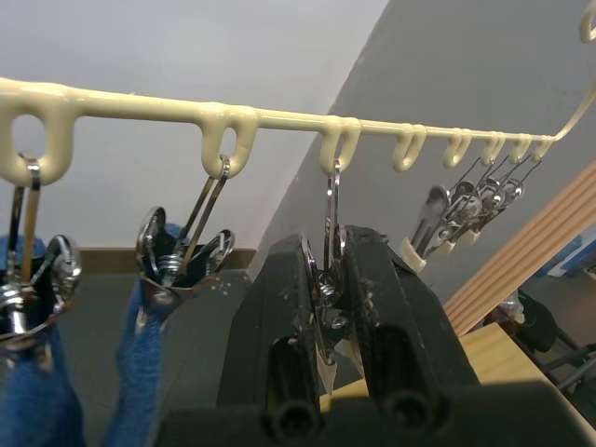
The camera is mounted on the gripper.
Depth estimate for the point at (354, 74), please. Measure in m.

0.908 metres

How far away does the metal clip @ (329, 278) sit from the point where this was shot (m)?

0.093 metres

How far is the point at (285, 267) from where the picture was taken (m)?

0.084 metres

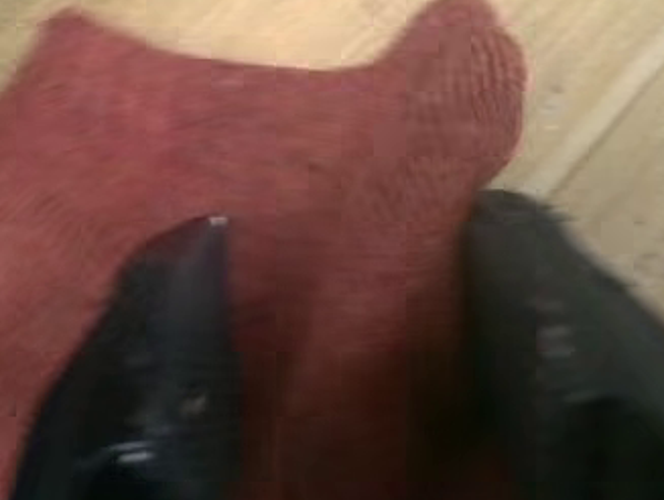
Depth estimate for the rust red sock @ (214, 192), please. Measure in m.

0.114 metres

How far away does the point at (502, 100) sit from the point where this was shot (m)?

0.114 metres

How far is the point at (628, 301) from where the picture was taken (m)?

0.079 metres

